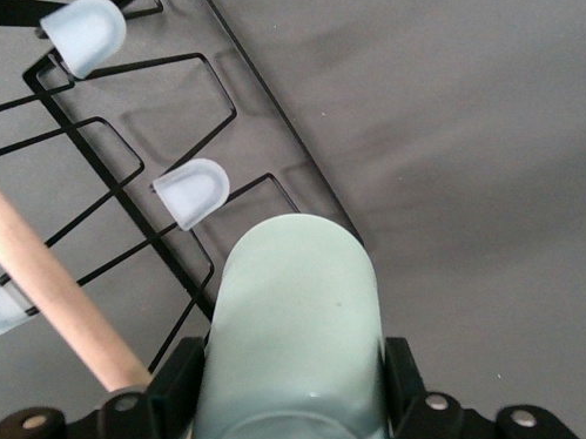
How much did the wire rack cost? I can't tell its price from the photo.
Along the viewing direction, how far away is the pale peg at [193, 190]? 16.0 centimetres.
Distance of pixel [290, 207] from the lens? 32.4 centimetres.
what is distance of pixel [213, 251] to the camera 34.2 centimetres.
Out of pixel [421, 200] and the grey-green cup at [290, 343], which is closer in? The grey-green cup at [290, 343].
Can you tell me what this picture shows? A pale green, rounded cup-like object sits between dark gripper parts, with a black wire rack with white tips and a light wooden rod on a grey surface.
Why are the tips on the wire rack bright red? They're white, not red.
